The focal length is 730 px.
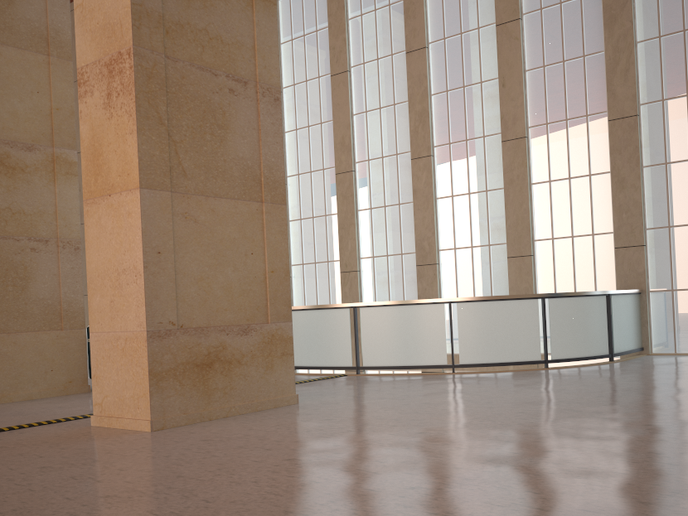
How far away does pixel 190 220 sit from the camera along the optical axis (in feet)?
37.7

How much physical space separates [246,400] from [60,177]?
8135 millimetres

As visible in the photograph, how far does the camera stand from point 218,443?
30.4ft

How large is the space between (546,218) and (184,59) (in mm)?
12914

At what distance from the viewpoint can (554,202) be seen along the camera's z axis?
69.5 ft

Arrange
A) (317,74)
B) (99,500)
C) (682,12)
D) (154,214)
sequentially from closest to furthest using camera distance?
(99,500) → (154,214) → (682,12) → (317,74)

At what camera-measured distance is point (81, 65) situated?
11797 millimetres

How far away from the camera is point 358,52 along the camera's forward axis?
85.3 ft

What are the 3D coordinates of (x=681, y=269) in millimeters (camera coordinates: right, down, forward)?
(8841, 297, 18856)

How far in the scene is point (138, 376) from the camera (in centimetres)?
1077

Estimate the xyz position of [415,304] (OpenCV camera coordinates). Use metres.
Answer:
(1.69, 1.10, 17.23)

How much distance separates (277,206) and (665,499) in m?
8.70

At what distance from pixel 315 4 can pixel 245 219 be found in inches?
677

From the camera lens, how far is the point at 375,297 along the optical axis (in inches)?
994

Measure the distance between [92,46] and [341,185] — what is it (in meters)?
15.1

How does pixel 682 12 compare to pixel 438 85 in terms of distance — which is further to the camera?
pixel 438 85

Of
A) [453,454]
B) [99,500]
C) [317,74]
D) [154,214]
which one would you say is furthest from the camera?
[317,74]

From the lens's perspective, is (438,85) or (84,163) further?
(438,85)

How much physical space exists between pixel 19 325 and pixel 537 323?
11515 mm

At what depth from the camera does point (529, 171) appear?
854 inches

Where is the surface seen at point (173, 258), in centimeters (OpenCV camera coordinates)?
(-255, 1, 1115)

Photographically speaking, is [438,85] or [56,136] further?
[438,85]

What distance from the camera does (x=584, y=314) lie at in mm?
17221
